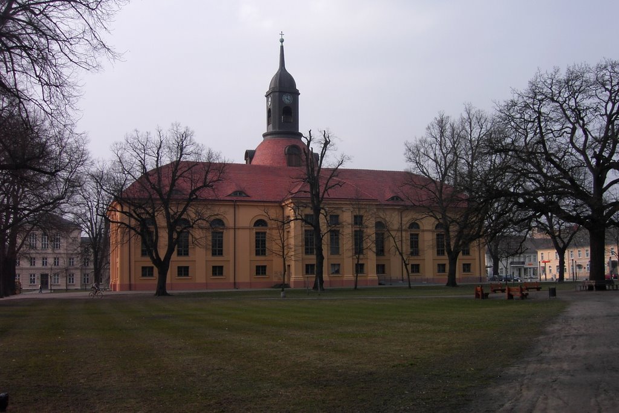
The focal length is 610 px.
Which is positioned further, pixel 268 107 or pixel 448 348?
pixel 268 107

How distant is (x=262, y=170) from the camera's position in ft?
233

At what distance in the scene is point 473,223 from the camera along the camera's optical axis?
32531 mm

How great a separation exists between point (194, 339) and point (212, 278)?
4913cm

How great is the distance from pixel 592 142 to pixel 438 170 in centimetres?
2176

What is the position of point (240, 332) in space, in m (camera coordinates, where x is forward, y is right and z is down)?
(18.05, -2.04, 3.76)

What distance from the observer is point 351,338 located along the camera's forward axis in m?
16.1

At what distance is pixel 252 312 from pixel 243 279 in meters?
39.7

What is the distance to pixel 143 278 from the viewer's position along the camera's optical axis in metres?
62.7

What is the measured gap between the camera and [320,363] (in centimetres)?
1234

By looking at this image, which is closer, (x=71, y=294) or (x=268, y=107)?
(x=71, y=294)

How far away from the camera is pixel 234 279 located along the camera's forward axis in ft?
215

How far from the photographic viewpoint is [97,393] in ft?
32.1

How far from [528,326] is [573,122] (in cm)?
2081

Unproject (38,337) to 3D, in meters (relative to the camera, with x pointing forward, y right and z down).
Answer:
(17.67, -7.88, 3.82)

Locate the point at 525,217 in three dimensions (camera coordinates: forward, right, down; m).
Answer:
(34.44, 12.23, 0.62)

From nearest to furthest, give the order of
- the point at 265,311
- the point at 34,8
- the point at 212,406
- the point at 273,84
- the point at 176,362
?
the point at 212,406 < the point at 176,362 < the point at 34,8 < the point at 265,311 < the point at 273,84

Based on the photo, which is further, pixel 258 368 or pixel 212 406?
pixel 258 368

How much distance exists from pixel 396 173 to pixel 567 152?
41885 millimetres

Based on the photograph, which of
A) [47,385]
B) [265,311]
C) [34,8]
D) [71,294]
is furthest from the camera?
[71,294]

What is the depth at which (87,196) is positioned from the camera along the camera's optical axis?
62.2m

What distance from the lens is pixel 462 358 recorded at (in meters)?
12.6

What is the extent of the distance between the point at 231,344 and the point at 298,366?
3.75 metres
